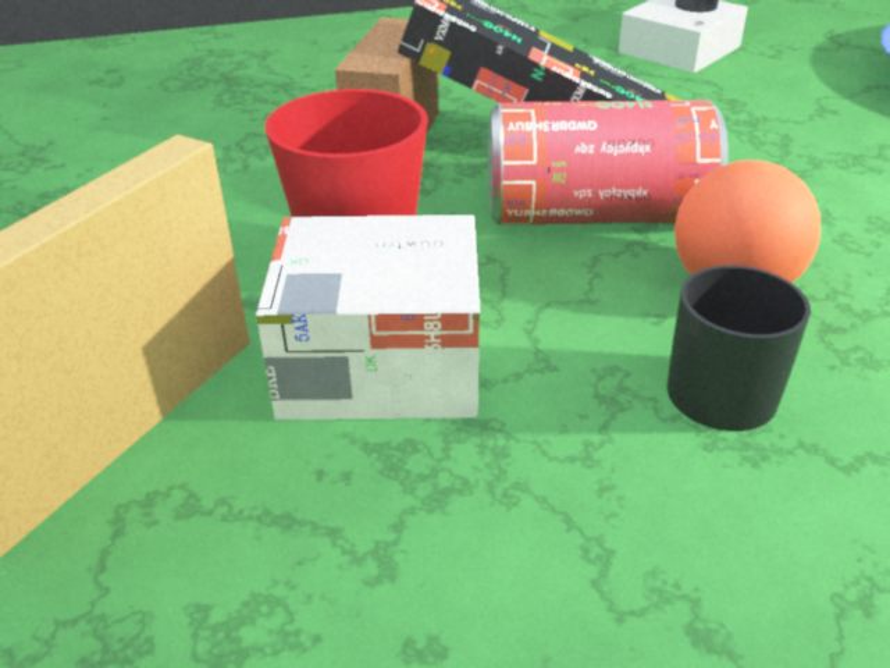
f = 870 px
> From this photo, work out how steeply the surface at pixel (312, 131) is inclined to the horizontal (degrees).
82
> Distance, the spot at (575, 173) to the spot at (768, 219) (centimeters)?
10.3
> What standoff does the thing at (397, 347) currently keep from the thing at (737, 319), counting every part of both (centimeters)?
8.2
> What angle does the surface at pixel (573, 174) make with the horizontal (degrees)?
73
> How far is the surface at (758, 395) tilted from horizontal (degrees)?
88
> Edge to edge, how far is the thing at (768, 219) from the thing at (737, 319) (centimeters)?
2.7
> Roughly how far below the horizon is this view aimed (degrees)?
38
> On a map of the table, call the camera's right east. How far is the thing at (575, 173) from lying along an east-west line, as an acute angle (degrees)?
0
